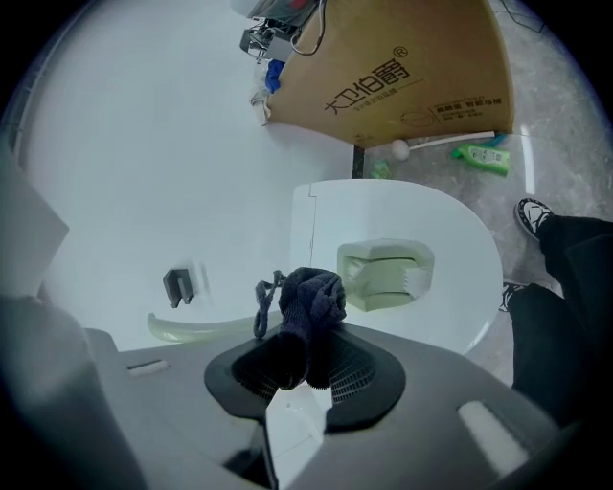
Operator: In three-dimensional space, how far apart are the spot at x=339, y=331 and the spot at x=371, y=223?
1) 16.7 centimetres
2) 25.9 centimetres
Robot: 2
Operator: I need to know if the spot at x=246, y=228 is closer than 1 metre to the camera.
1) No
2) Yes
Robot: 2
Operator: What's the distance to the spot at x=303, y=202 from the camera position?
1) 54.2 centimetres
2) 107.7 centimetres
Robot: 1
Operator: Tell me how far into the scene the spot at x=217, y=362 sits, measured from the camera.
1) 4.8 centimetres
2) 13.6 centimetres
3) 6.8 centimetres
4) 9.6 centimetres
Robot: 1
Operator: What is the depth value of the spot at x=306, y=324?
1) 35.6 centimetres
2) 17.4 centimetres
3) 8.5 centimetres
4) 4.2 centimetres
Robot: 3
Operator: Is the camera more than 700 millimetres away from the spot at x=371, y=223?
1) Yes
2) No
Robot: 2
